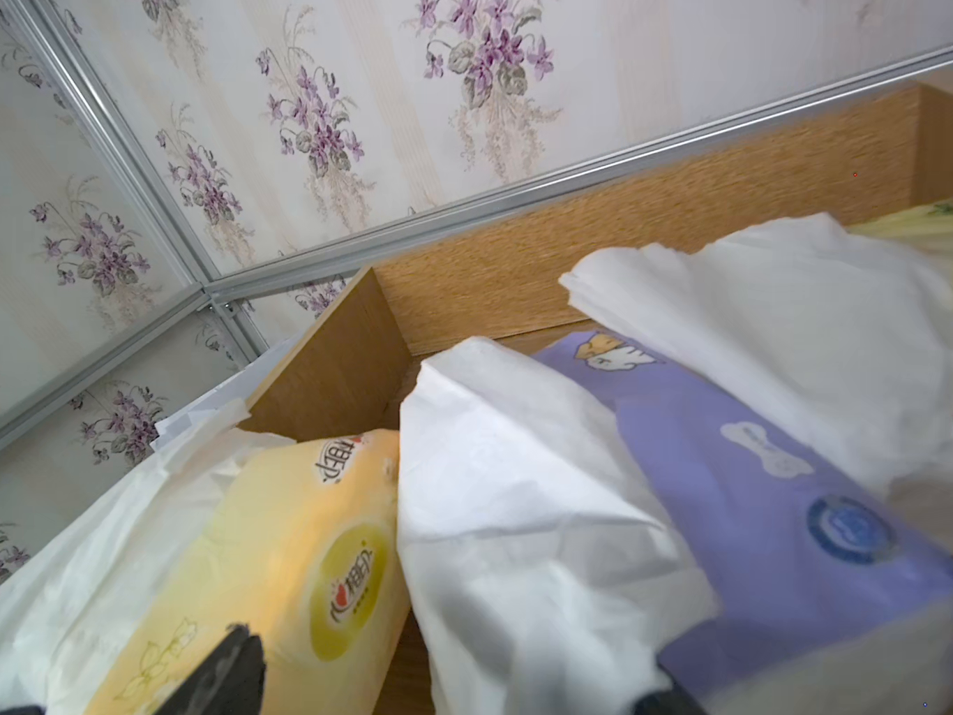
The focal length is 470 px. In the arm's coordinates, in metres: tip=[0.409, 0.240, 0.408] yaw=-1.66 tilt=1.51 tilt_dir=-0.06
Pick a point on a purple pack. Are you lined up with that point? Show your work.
Purple pack: pixel (759, 493)
Where the gripper would land if lowered straight down: (419, 654)
Error right in the picture ≈ 0.079 m
Error up in the picture ≈ 0.026 m
Picture right, in the arm's axes = (cos(yaw), sin(yaw)) = (cos(-1.66), sin(-1.66)) = (-0.089, -0.996)
Picture up, in the arm's axes = (-sin(yaw), cos(yaw)) = (0.996, -0.089)
Move = error right × picture right + error up × picture up = 0.079 × (-0.089, -0.996) + 0.026 × (0.996, -0.089) = (0.019, -0.081) m
Goal = tip + move = (0.409, 0.240) + (0.019, -0.081) = (0.428, 0.159) m
Distance to move = √(0.019² + (-0.081)²) = 0.083 m
Lined up (within 0.02 m)? 0.083 ≥ 0.02, so no
